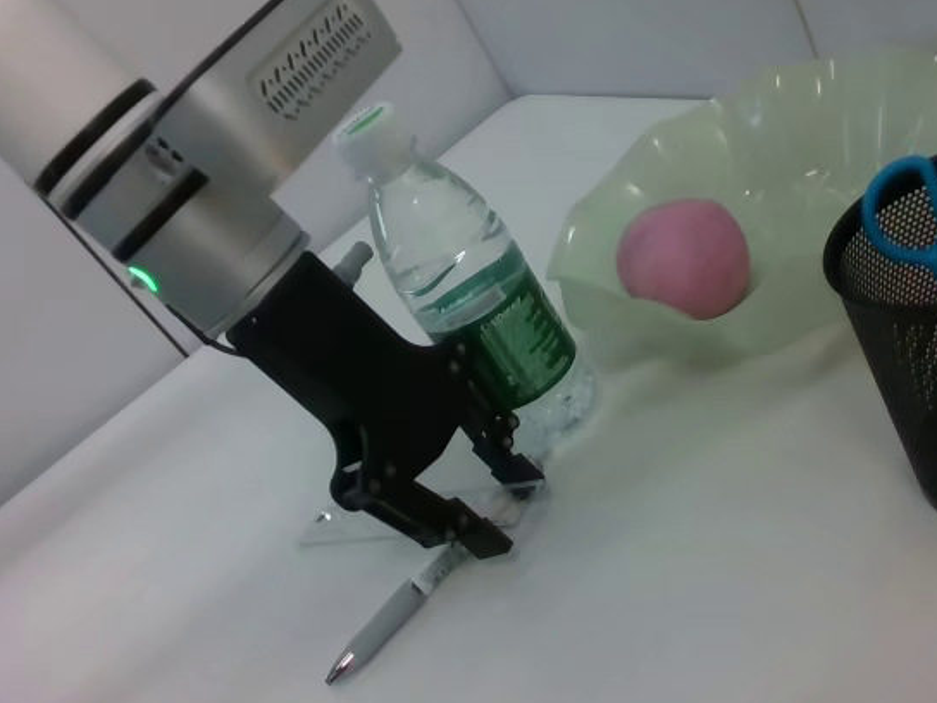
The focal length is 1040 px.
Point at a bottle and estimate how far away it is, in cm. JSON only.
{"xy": [460, 274], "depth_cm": 46.7}
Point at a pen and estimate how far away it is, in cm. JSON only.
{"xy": [410, 597], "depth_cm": 47.0}
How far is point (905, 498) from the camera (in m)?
0.385
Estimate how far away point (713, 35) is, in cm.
68.0
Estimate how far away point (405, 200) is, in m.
0.458
